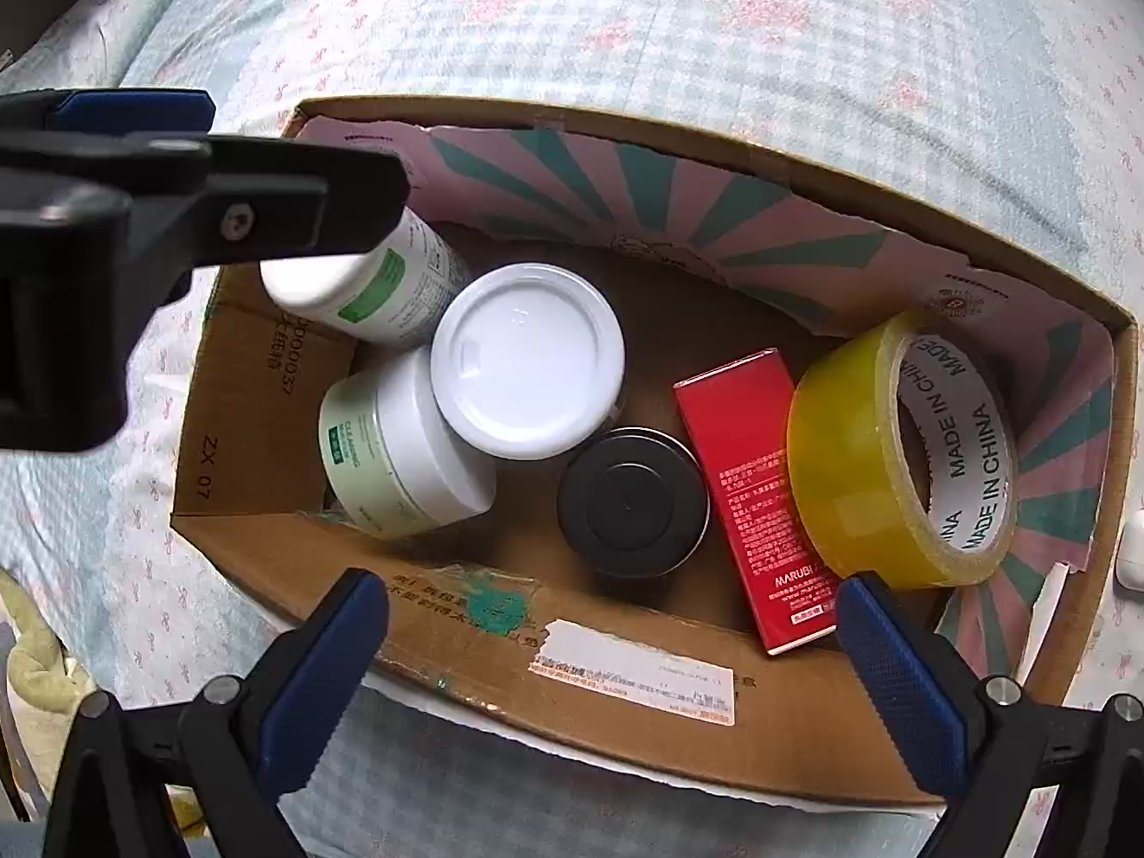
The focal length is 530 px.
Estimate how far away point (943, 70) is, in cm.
20.3
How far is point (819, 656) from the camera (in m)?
0.185
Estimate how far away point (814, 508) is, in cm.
15.8
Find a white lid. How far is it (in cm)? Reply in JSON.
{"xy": [527, 361], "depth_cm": 17.7}
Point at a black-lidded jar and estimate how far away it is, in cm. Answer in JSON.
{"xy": [633, 495], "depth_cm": 17.7}
